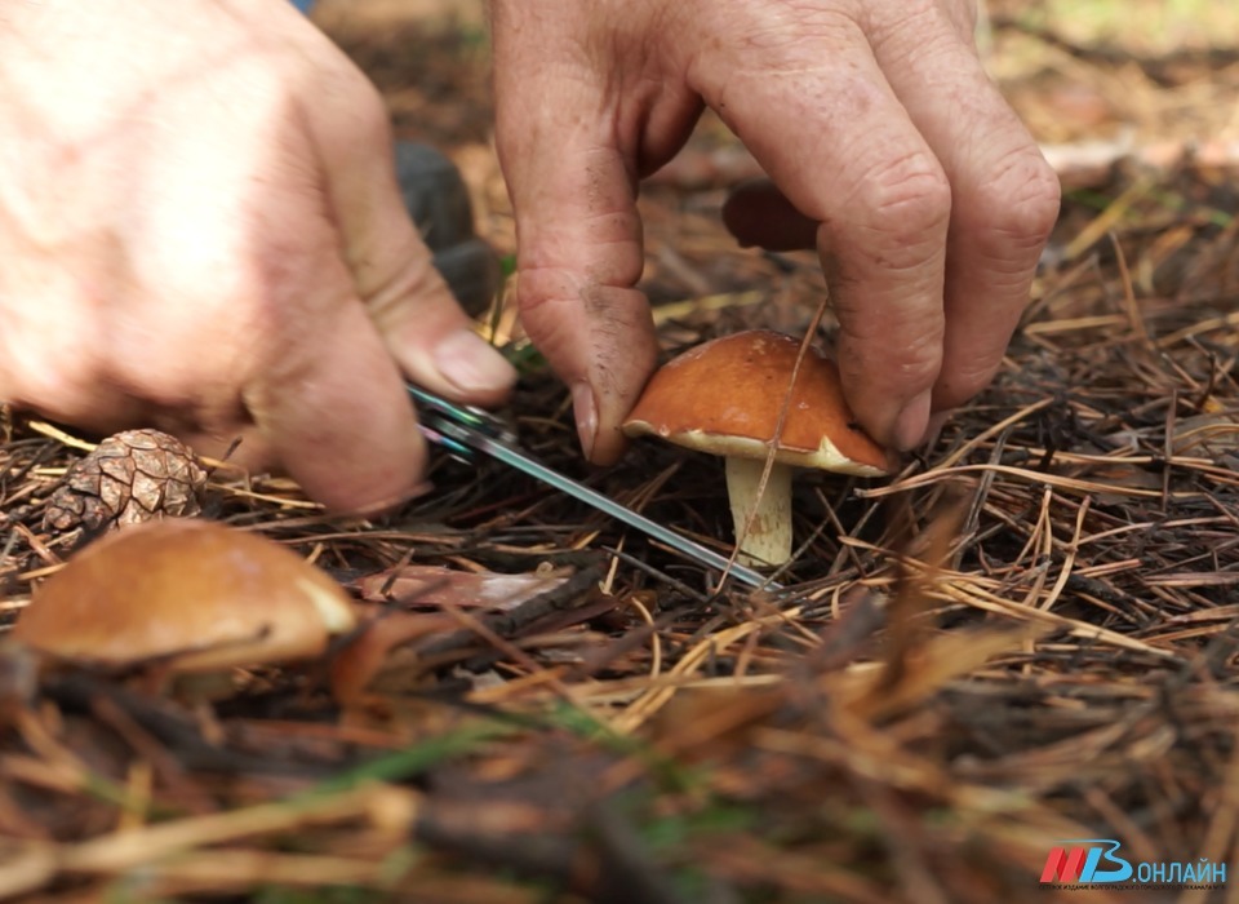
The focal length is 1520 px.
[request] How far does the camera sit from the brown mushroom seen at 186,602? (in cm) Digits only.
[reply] 20.7
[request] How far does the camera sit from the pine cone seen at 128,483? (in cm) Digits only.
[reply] 27.5
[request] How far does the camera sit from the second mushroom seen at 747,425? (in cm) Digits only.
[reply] 26.6
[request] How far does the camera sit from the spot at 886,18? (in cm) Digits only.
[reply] 27.6
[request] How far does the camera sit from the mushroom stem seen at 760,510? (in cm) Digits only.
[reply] 29.0
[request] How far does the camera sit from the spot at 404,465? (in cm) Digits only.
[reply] 28.9
